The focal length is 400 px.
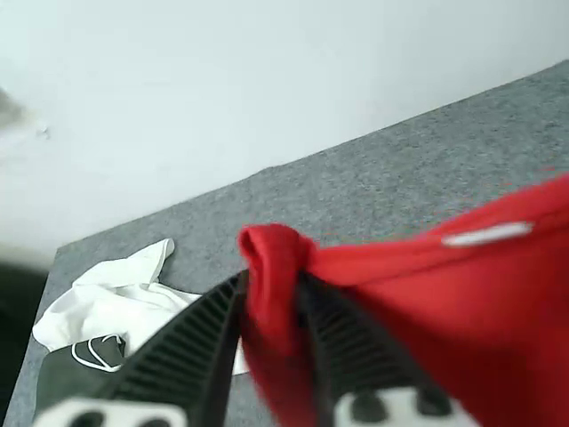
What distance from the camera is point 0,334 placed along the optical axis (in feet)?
1.954

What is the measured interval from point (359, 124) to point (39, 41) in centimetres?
39.0

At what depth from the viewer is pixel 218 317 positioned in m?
0.107

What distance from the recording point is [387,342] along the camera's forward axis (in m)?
0.096

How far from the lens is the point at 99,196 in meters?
0.603

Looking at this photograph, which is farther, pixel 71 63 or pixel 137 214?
pixel 137 214

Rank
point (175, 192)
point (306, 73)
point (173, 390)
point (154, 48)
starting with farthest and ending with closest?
point (175, 192), point (306, 73), point (154, 48), point (173, 390)

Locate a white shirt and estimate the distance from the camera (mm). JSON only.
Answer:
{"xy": [108, 298], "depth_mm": 508}

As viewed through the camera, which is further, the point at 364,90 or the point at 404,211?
the point at 364,90

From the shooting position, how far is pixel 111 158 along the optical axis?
1.805 ft

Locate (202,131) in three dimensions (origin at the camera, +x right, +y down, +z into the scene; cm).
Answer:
(-10.7, -10.9, 53.0)

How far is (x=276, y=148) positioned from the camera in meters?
0.570

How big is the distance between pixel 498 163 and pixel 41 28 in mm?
512

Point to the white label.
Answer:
[488, 233]

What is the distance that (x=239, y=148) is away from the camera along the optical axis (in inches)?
22.10

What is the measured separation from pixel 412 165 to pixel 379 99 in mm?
99

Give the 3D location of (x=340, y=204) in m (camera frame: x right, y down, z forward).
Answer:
(0.073, -0.013, 0.508)

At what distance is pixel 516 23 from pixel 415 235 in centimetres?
27.5

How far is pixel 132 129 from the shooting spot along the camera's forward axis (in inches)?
20.29

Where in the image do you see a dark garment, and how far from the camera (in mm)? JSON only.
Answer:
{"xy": [76, 374], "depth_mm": 453}
